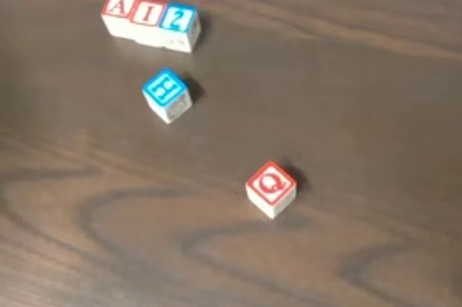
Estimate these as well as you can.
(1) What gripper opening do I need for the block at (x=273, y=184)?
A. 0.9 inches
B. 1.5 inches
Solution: B
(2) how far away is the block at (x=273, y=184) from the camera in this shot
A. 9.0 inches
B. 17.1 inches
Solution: B
